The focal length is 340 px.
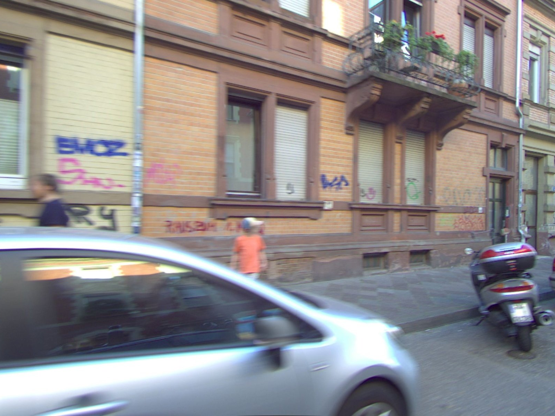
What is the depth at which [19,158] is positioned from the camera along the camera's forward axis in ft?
15.5

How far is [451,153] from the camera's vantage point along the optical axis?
932 centimetres

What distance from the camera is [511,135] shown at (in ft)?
35.2

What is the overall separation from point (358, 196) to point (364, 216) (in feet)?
1.55

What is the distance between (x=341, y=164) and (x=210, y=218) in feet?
10.1

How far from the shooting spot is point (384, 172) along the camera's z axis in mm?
8051

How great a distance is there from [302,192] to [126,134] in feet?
11.3

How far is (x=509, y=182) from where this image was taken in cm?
1087

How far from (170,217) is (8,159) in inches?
88.7

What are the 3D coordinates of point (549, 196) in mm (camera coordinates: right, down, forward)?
(10122, -408, 12585)

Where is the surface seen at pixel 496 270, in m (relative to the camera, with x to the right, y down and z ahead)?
(2.53, 0.69, 3.90)

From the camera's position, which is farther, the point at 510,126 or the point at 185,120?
the point at 510,126

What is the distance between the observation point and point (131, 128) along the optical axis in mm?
5200

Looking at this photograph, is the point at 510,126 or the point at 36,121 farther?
the point at 510,126

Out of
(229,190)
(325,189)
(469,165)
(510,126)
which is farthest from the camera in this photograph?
(510,126)

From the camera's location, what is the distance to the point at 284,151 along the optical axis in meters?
6.74

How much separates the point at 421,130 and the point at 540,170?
6529 mm

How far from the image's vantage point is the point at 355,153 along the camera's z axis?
741 cm

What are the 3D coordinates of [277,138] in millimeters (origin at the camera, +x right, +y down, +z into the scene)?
(7, -1300, 6693)

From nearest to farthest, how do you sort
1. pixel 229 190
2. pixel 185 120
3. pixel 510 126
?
pixel 185 120
pixel 229 190
pixel 510 126

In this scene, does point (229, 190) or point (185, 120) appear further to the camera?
point (229, 190)

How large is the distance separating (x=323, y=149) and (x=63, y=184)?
4.83 m

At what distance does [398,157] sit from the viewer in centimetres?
823
